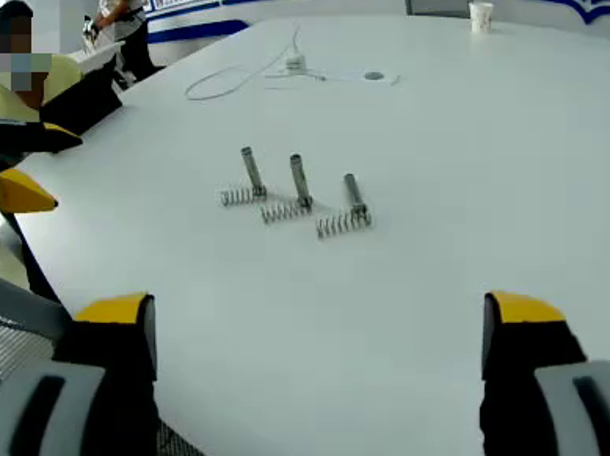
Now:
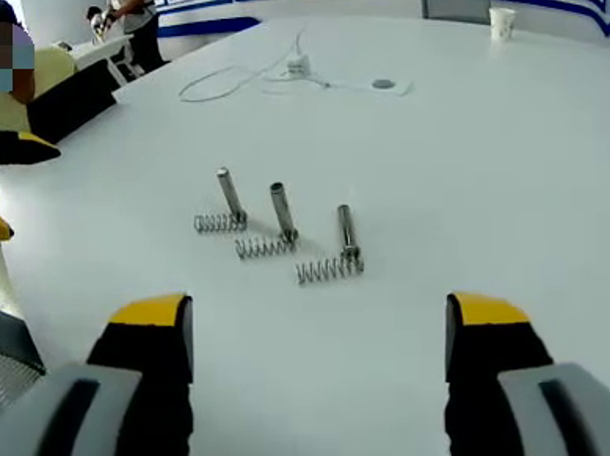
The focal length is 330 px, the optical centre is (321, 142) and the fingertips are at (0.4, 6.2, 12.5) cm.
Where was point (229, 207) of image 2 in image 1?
[251, 182]
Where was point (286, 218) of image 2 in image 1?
[303, 186]
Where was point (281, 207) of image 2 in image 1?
[299, 176]
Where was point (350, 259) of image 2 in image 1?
[359, 214]
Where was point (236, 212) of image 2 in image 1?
[257, 186]
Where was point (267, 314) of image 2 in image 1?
[293, 264]
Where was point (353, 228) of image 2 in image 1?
[359, 192]
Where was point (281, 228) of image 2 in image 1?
[299, 194]
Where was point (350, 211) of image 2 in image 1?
[355, 179]
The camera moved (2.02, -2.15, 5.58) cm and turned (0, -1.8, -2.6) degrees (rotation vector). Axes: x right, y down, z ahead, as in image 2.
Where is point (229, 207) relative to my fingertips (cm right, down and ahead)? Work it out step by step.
In image 1: (251, 182)
Lens distortion: too large to triangulate
Depth ≈ 30.1 cm
Right of the camera ≈ -8.7 cm
Down from the camera ≈ 6.2 cm
Offset = (right, down, depth) - fingertips = (-8.7, 6.2, 30.1) - (0.4, 6.2, 12.5) = (-9.1, 0.0, 17.6) cm
Is that point where the fingertips would close? no
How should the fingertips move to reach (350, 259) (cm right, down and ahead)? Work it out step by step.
In image 1: (359, 214)
Lens distortion: too large to triangulate
Depth ≈ 24.8 cm
Right of the camera ≈ 2.3 cm
Down from the camera ≈ 9.2 cm
Offset = (right, down, depth) - fingertips = (2.3, 9.2, 24.8) - (0.4, 6.2, 12.5) = (1.9, 3.0, 12.3) cm
Is that point where the fingertips would close? no
